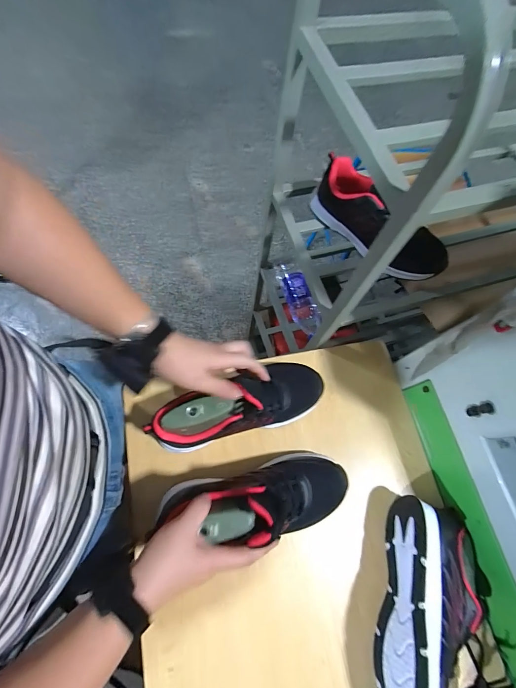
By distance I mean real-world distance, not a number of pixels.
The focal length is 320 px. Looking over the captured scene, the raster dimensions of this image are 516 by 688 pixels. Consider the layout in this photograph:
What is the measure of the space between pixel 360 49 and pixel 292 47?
0.096 meters

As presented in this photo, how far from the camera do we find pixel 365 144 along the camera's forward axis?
31.8cm

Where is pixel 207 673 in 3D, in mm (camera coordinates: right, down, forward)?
(-65, 424, 407)

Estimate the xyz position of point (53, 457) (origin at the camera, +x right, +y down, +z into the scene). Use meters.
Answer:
(-0.171, 0.095, 0.263)

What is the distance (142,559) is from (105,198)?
1.750 metres

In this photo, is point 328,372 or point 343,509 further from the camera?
point 328,372

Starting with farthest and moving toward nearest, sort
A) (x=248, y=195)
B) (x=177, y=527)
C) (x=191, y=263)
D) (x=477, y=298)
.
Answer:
(x=248, y=195), (x=191, y=263), (x=477, y=298), (x=177, y=527)

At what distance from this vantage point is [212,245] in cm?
151.9

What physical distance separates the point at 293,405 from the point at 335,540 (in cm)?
21.2

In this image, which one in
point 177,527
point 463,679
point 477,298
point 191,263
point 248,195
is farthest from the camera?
point 248,195

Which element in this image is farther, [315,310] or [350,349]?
[315,310]

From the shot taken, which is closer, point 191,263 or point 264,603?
point 264,603

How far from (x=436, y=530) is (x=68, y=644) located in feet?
1.407

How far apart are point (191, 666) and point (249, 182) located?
184.1 centimetres

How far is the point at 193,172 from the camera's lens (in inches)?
66.46

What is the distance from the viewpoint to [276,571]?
0.461 m

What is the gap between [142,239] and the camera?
5.006ft

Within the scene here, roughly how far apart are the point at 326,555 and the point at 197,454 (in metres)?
0.244

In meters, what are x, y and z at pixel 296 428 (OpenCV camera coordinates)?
(0.064, 0.141, 0.526)

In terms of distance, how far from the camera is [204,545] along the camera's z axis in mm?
345

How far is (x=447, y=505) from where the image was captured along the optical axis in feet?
1.598

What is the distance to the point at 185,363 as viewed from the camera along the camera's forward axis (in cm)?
37.4

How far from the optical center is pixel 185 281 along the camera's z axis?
1452 mm
